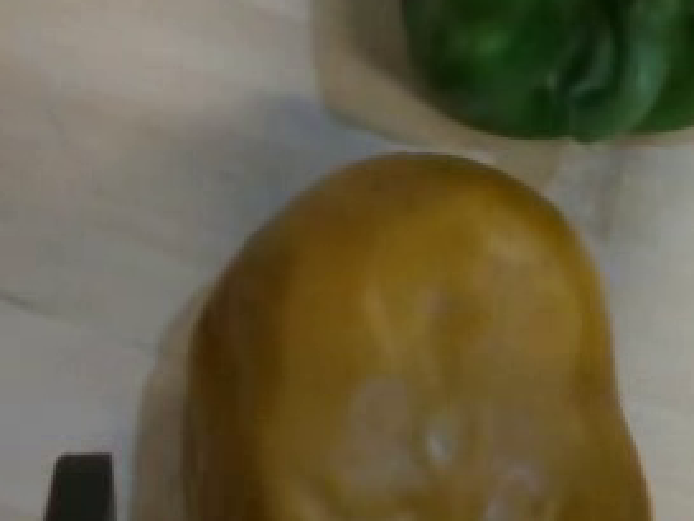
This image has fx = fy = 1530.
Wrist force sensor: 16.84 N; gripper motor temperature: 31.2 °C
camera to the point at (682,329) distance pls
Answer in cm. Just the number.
26.1

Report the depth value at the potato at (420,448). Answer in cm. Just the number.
19.6

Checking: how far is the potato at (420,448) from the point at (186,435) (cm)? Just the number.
4.7

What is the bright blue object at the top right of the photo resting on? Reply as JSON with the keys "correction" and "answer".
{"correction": "the object at the top right is green, not blue", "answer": "a pale surface"}

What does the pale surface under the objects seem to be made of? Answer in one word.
Wood

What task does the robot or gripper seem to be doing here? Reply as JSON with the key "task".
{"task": "possibly reaching for or handling items on a tabletop"}

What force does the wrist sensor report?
16.84 N

